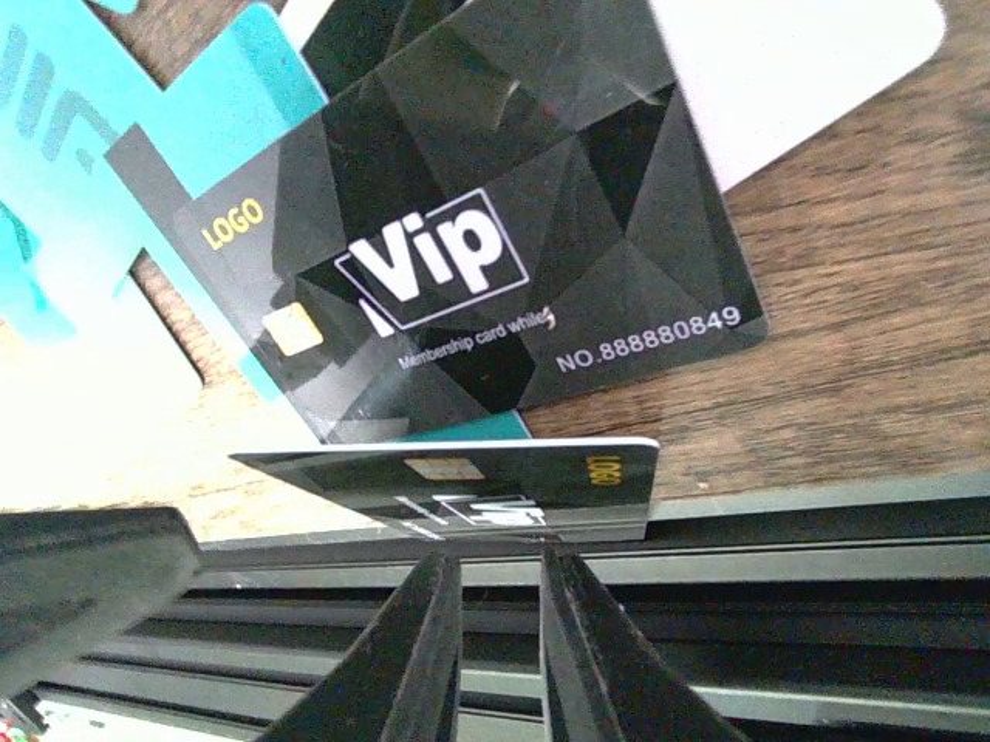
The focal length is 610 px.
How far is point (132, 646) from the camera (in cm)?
23.9
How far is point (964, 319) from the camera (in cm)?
7.0
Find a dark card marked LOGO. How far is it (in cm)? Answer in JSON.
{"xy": [435, 263], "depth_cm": 9.2}
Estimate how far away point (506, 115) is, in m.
0.076
